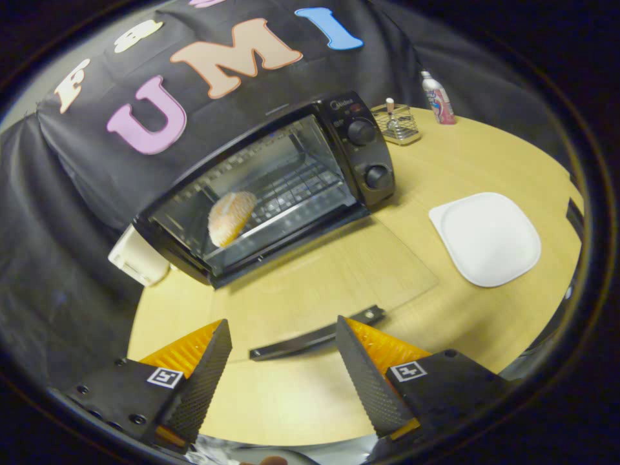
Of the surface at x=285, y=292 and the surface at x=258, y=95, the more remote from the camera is the surface at x=258, y=95.
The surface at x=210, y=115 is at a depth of 524mm.
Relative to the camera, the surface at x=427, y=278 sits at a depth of 202mm.
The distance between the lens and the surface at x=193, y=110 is 493mm.
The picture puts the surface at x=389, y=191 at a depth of 280mm.
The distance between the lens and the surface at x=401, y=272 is 221mm.
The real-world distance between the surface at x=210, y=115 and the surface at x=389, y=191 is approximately 606mm.
